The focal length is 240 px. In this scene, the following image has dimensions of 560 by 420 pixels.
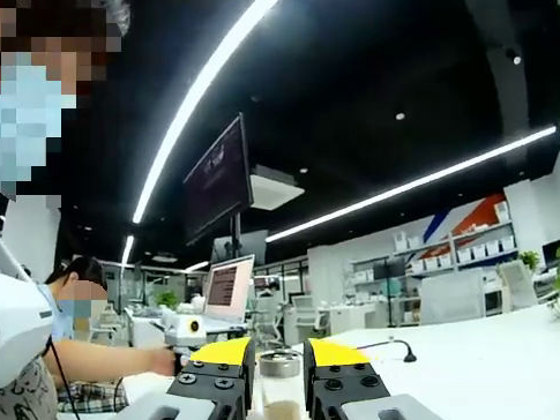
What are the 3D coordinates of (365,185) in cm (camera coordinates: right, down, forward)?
(153.4, -46.4, 419.6)

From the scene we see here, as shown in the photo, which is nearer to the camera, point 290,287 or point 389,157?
point 389,157

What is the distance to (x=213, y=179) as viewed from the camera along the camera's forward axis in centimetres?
96.9

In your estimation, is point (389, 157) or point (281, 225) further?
point (281, 225)

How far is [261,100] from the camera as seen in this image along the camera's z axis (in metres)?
2.523

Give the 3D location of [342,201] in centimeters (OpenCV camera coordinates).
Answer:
(122.6, -18.1, 470.3)

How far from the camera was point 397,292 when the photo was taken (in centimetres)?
357.8

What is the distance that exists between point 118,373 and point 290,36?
2.414m

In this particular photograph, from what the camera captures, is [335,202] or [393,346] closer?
[393,346]

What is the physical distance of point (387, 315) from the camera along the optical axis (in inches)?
154.64

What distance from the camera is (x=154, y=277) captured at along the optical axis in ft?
15.978

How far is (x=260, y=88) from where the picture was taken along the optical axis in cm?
235.0

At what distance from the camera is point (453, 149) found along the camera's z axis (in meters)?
3.163

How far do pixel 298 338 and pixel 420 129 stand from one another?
3839mm

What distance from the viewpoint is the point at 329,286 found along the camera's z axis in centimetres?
550.5

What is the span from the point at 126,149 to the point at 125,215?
2.198 m

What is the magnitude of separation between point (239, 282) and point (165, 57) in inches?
86.18
